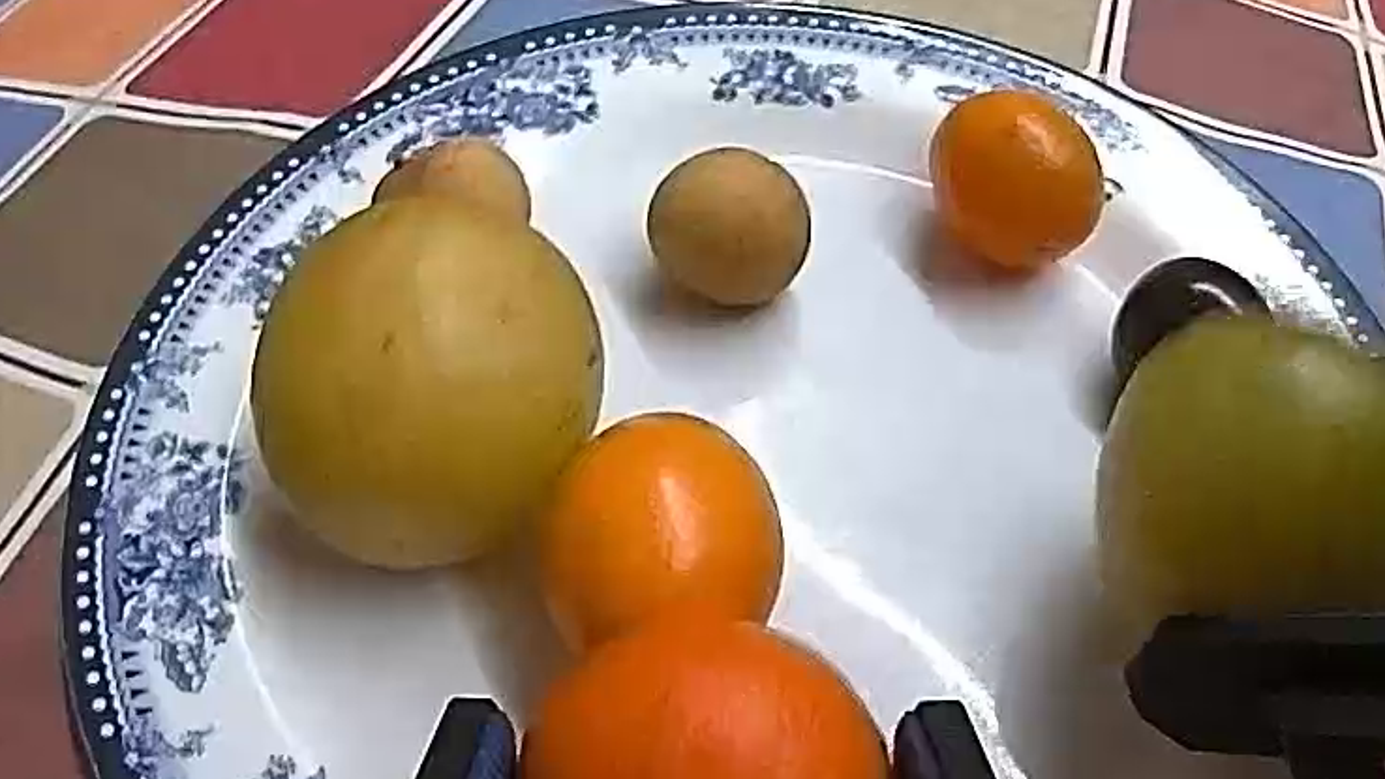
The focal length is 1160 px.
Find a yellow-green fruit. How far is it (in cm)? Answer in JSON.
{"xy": [430, 344], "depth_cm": 13.7}
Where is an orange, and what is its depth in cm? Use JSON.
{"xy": [700, 768], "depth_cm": 10.4}
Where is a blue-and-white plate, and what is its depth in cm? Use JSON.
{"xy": [263, 691], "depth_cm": 14.4}
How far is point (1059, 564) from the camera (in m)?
0.17
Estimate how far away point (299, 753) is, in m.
0.14
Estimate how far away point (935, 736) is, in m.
0.11
